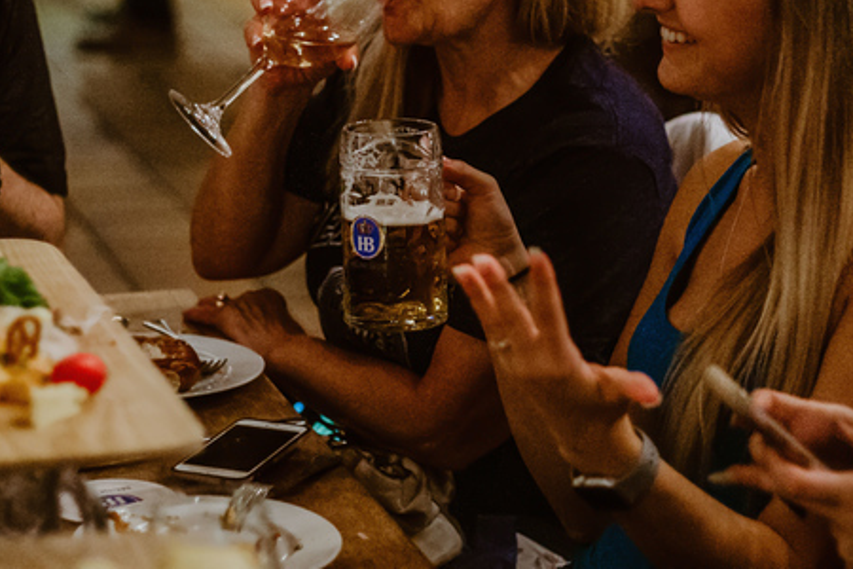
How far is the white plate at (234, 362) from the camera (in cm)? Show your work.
Edge pixels: (181, 335), (263, 372)
Actual size ≈ 10.8 cm
Size in the image = √((263 − 181)² + (372 − 335)²) = 90 px
Focal length ≈ 1560 px
Depth = focal length × actual size ÷ size in the image = 1560 × 10.8 ÷ 90 = 187.2 cm
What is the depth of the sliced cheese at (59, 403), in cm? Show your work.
Edge pixels: (29, 396), (89, 396)
Actual size ≈ 4.0 cm
Size in the image = 89 − 29 = 60 px
Depth = focal length × actual size ÷ size in the image = 1560 × 4.0 ÷ 60 = 104.0 cm
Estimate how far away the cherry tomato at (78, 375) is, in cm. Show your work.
Edge pixels: (54, 365), (105, 381)
Actual size ≈ 3.8 cm
Size in the image = √((105 − 54)² + (381 − 365)²) = 53 px
Depth = focal length × actual size ÷ size in the image = 1560 × 3.8 ÷ 53 = 111.8 cm
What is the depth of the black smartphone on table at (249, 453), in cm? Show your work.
Edge pixels: (173, 469), (308, 429)
Actual size ≈ 14.5 cm
Size in the image = √((308 − 173)² + (469 − 429)²) = 141 px
Depth = focal length × actual size ÷ size in the image = 1560 × 14.5 ÷ 141 = 160.4 cm
